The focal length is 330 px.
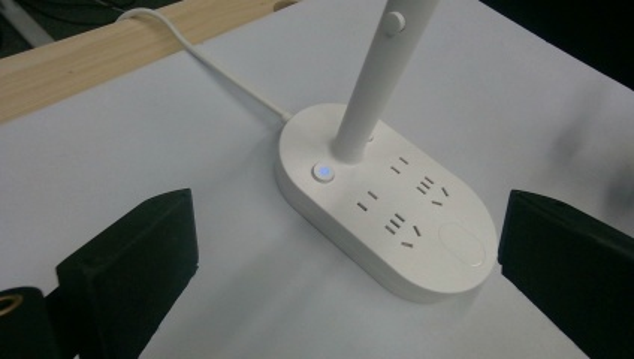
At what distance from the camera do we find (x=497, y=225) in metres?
0.275

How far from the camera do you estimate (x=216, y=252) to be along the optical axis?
218 millimetres

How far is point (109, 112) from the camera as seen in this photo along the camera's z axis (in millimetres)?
259

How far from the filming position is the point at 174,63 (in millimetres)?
299

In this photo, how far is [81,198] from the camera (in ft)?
0.722

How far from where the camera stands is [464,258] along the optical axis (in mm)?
217

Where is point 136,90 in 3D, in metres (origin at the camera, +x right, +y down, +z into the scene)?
(-0.154, -0.076, 0.276)

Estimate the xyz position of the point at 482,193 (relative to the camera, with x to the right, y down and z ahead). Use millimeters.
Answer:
(148, 12, 289)

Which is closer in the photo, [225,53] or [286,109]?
[286,109]

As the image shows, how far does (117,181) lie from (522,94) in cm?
42.4

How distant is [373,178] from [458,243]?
2.87 inches

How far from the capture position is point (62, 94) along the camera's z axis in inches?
11.19

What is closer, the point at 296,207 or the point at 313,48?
the point at 296,207

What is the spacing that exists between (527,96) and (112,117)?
430 millimetres

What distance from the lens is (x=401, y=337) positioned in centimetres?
21.2

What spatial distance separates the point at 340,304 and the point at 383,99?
135 mm

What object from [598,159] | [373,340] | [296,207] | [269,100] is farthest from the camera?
[598,159]

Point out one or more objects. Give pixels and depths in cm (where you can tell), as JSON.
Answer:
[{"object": "cord", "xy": [202, 60]}, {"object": "stem", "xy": [374, 83], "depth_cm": 17.8}, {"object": "small round button", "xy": [322, 174], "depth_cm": 22.7}]
